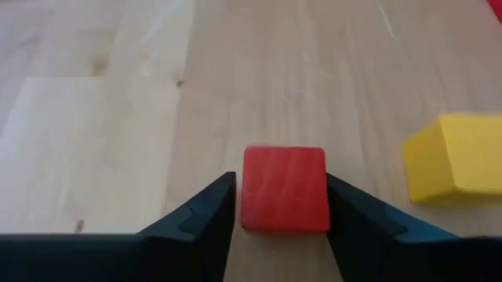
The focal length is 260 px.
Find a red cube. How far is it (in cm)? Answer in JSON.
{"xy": [285, 207], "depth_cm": 8.6}
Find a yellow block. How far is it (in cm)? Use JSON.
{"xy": [453, 151], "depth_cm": 8.9}
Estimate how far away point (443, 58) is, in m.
0.142
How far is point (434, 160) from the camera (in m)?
0.096
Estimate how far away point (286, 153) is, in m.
0.094
